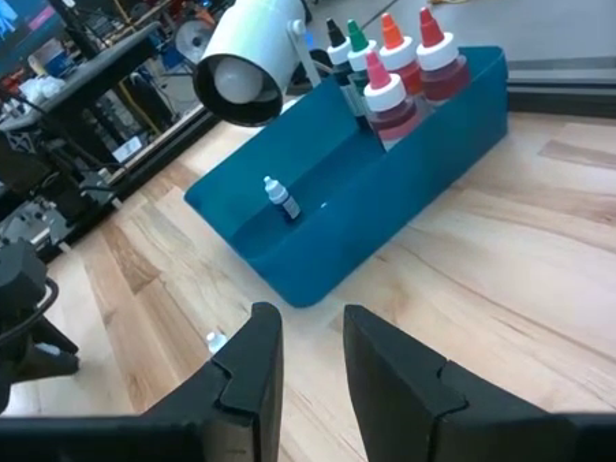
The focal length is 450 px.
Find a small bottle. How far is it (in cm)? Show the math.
Pixel: (447, 78)
Edges: (418, 58), (458, 51)
Apparent size = √((458 − 418)² + (58 − 51)²) = 41 px
Actual size ≈ 2.7 cm
Distance = focal length × actual size / apparent size = 450 × 2.7 / 41 = 29.6 cm
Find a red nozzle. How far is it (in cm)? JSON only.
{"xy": [430, 32], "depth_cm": 31.4}
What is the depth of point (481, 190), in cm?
33.1
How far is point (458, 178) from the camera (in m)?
0.35
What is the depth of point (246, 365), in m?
0.07
